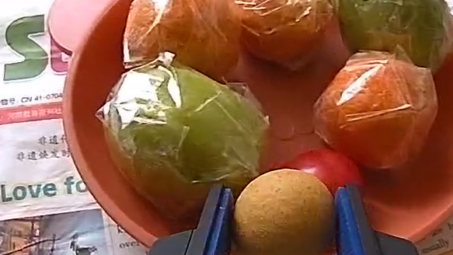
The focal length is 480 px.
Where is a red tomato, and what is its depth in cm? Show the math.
Pixel: (330, 166)
Edge pixels: (299, 154), (361, 185)
Size in pixels = √((361 - 299)² + (185 - 154)²) = 69 px
Actual size ≈ 2.2 cm
Depth = focal length × actual size / size in pixels = 480 × 2.2 / 69 = 15.3 cm
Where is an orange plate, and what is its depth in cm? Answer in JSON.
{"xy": [412, 198], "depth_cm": 15.9}
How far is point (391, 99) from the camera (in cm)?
14.9
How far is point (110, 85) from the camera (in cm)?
15.6
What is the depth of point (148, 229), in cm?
12.3
